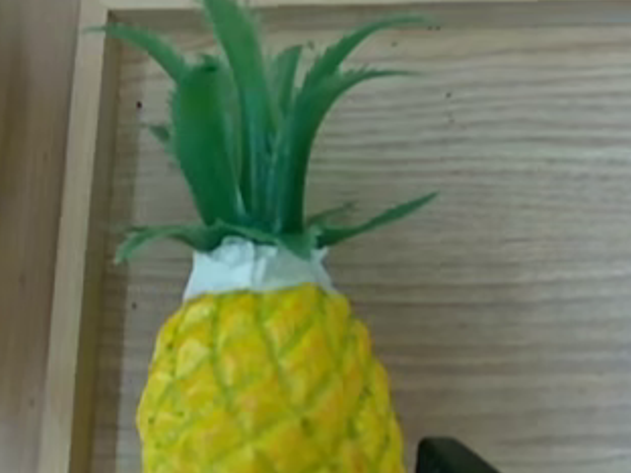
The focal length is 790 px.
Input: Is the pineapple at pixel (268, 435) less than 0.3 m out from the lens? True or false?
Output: True.
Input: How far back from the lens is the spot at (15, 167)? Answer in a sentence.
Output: That's 0.238 m.
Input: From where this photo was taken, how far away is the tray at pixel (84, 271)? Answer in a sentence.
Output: I'd estimate 0.205 m.
